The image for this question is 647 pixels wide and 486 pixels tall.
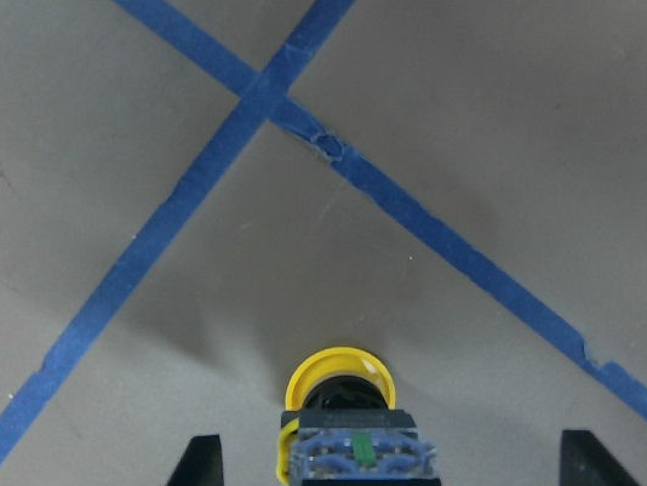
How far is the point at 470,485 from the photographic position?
8.31 inches

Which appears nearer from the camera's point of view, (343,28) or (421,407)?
(343,28)

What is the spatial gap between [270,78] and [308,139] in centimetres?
2.3

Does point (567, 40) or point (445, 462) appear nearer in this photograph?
point (567, 40)

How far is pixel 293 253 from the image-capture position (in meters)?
0.192

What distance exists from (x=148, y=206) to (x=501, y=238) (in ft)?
0.396

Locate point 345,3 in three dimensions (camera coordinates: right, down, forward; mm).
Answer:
(7, -77, 180)

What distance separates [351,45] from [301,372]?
112 millimetres

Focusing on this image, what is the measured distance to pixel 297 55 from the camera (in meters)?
0.182

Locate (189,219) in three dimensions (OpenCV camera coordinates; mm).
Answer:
(-44, -8, 188)

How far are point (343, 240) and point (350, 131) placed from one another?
0.121ft

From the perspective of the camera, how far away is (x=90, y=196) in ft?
0.605

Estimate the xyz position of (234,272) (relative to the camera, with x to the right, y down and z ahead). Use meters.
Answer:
(-0.030, 0.010, 0.192)

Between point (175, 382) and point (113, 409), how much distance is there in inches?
0.90

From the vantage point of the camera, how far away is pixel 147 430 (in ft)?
0.652

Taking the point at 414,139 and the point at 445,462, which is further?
the point at 445,462

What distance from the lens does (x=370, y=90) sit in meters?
0.185

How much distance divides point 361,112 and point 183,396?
4.54 inches

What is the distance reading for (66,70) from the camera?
178 millimetres

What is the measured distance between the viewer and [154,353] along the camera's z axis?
19.4cm

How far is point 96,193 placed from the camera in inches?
7.26
